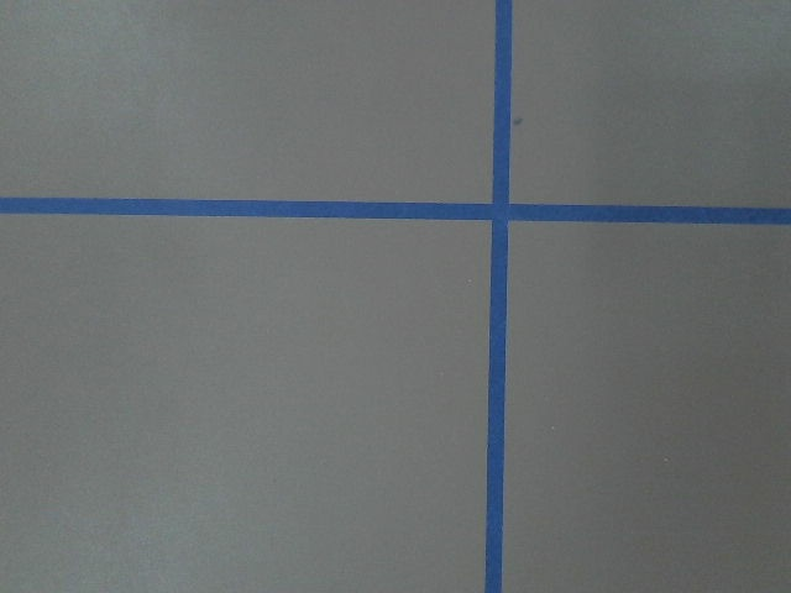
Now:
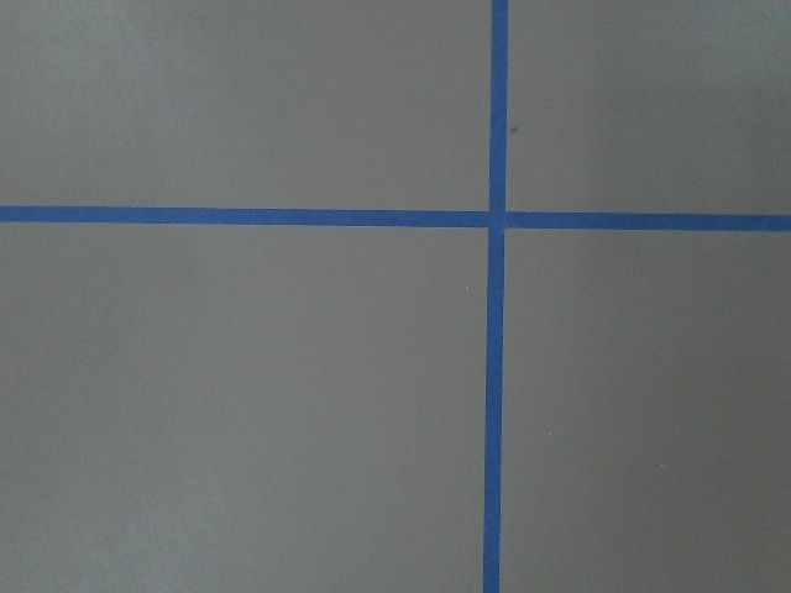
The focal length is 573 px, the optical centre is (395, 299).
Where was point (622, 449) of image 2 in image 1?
[625, 442]
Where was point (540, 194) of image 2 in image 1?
[544, 187]
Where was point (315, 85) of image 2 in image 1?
[318, 77]
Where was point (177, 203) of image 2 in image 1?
[178, 194]
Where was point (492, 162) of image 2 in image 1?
[496, 154]
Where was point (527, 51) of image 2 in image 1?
[531, 42]
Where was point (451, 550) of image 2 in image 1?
[454, 543]
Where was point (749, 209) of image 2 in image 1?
[753, 202]
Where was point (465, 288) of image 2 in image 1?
[468, 281]
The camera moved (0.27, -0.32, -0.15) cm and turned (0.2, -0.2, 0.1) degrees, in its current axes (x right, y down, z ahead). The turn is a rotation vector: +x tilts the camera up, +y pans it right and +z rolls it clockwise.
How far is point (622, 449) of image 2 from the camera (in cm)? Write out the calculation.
Same point in image 1: (625, 442)
Lens distortion: small
Without the rotation = (625, 442) rotated by (-0.2, 0.2, -0.1) degrees = (628, 444)
Parallax in x = 628 - 622 = 6 px, too small to triangulate
Depth ≈ 34.9 cm
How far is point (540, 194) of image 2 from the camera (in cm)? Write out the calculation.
Same point in image 1: (544, 187)
Lens distortion: small
Without the rotation = (544, 187) rotated by (-0.2, 0.2, -0.1) degrees = (546, 189)
Parallax in x = 546 - 540 = 6 px, too small to triangulate
Depth ≈ 35.1 cm
